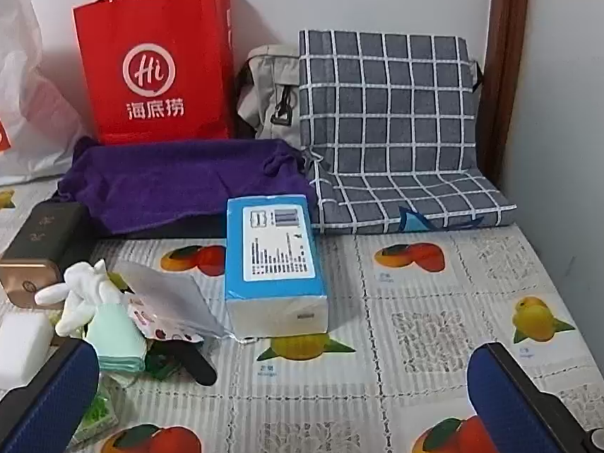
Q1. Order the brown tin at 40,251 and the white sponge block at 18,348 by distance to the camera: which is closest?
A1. Looks like the white sponge block.

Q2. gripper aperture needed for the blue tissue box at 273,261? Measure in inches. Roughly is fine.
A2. Maybe 3 inches.

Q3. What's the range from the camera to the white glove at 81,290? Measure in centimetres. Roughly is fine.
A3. Its depth is about 37 centimetres.

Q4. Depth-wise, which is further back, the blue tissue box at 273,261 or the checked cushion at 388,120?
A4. The checked cushion, by depth.

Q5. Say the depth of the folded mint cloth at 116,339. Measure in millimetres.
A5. It's about 337 millimetres away.

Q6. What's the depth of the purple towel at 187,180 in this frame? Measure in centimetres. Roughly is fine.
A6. That's 64 centimetres.

